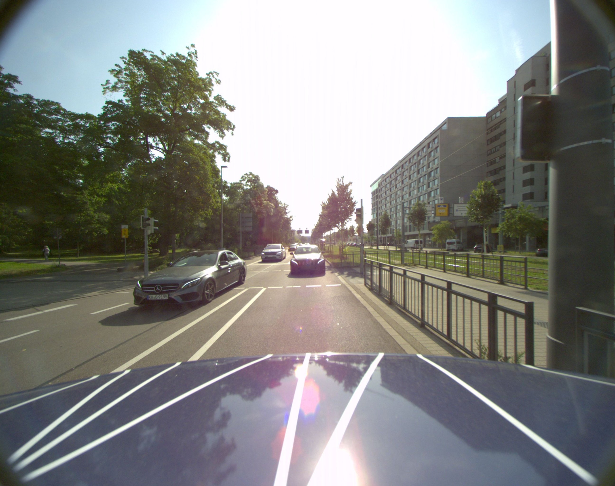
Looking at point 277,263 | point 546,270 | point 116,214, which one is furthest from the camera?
point 116,214

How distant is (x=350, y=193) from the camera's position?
18.6 metres

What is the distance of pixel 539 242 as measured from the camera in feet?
130

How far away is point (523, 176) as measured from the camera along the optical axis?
6.23ft

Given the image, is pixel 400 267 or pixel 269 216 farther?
pixel 269 216

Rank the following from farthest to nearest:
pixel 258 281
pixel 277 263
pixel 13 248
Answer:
1. pixel 13 248
2. pixel 277 263
3. pixel 258 281

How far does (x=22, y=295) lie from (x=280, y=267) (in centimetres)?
1140

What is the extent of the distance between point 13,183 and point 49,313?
11.9 meters

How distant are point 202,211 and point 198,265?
9687mm

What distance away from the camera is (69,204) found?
14359 mm

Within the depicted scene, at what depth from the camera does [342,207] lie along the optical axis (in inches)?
747

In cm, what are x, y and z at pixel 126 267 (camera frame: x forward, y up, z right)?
(1676, -167, -1414)

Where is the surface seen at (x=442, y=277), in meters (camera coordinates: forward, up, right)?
(9.17, -1.36, 5.69)

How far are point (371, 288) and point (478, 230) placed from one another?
215 feet

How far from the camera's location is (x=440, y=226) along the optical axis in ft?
151

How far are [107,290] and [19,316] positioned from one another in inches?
114

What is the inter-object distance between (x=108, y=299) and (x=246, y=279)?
198 inches

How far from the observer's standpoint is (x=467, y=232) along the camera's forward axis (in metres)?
48.9

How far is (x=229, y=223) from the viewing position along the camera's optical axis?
23842 millimetres

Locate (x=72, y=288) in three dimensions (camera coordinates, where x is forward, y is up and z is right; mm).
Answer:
(9112, -1833, -9958)

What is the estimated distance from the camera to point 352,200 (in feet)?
61.9

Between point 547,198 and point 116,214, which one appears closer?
point 116,214

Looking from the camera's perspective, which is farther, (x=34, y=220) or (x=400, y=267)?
(x=34, y=220)
